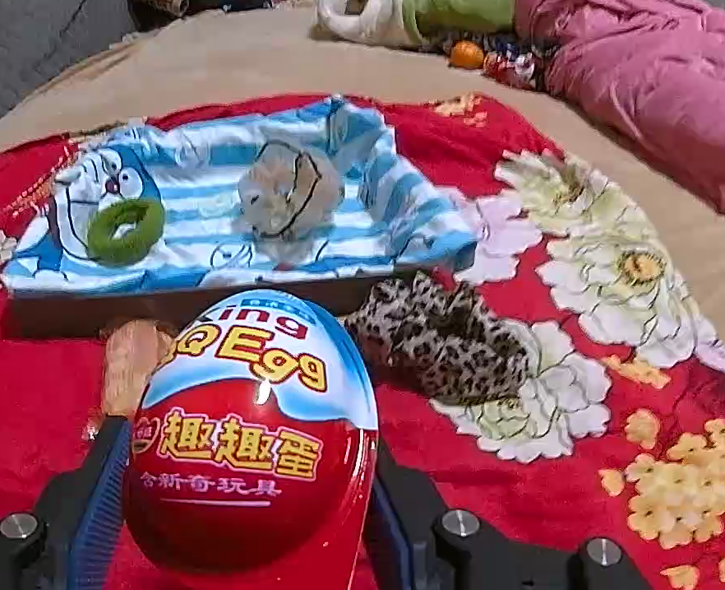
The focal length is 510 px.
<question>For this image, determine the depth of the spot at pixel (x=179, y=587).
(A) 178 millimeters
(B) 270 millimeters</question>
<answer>A</answer>
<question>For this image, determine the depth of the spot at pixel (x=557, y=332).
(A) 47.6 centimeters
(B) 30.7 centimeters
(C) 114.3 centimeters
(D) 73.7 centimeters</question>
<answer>B</answer>
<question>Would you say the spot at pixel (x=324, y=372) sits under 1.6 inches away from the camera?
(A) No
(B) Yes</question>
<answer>A</answer>
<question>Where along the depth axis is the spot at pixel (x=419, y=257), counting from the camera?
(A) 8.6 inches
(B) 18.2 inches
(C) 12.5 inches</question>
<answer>C</answer>
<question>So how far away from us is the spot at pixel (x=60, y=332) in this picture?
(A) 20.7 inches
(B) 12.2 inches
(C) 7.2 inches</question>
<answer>B</answer>
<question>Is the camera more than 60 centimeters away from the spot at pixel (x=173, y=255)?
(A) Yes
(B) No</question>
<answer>B</answer>
